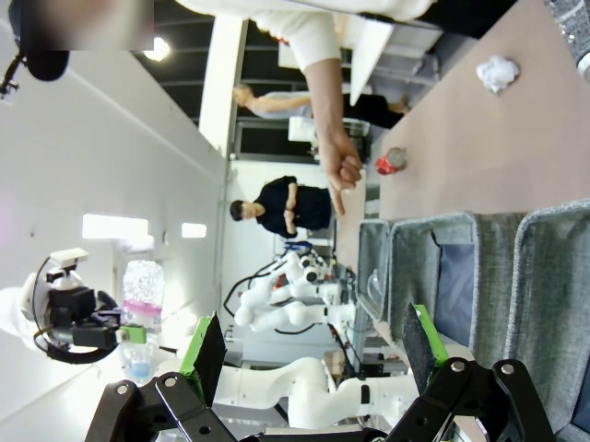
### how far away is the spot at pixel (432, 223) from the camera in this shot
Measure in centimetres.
48.4

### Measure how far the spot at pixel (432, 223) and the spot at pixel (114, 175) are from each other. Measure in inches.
103.4

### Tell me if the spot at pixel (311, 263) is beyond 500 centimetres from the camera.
No.

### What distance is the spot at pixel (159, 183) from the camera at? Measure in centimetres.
341.4

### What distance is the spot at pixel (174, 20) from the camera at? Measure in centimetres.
529.5

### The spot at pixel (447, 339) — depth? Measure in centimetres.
49.6

